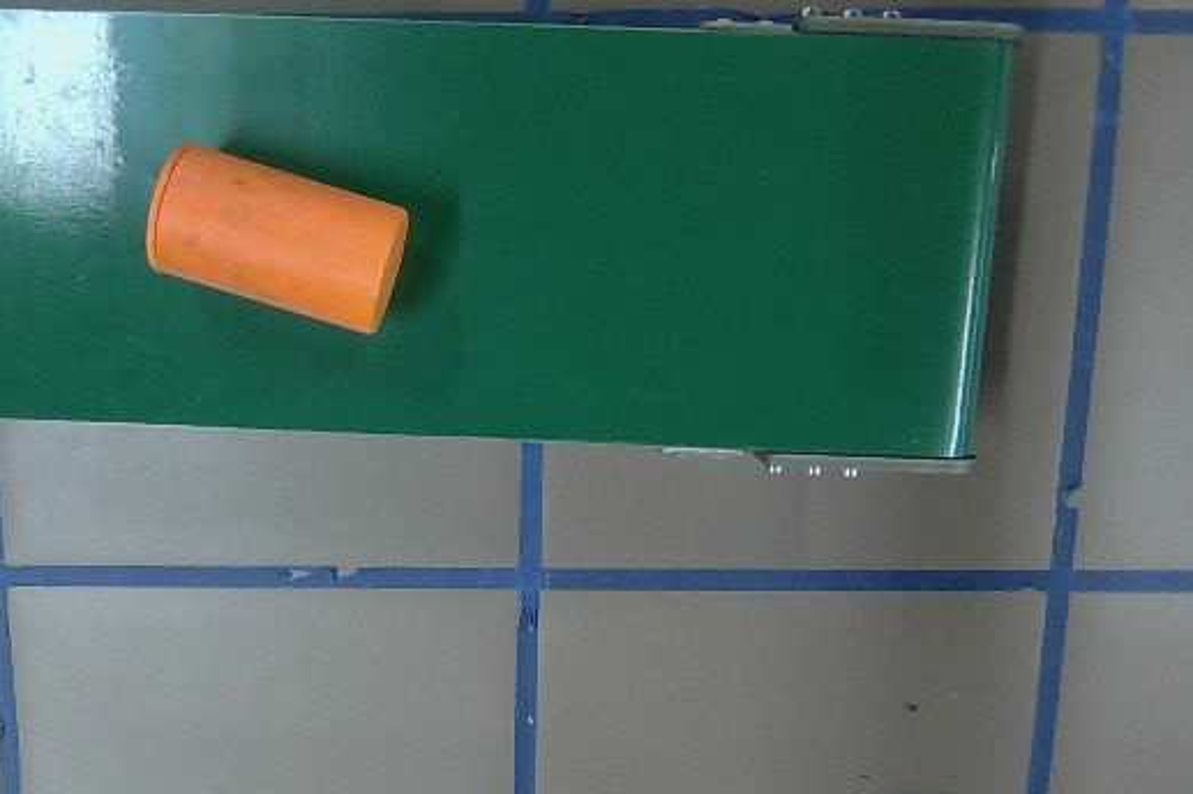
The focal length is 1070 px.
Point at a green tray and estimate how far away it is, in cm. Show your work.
Pixel: (691, 236)
Endpoints: (364, 430), (376, 22)
Size in pixels = √((376 − 364)² + (430 − 22)²) = 408 px
Real size ≈ 14.7 cm
Depth = focal length × real size / size in pixels = 1070 × 14.7 / 408 = 38.6 cm
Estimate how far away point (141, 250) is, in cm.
39.9
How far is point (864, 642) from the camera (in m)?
0.488
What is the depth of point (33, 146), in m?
0.394
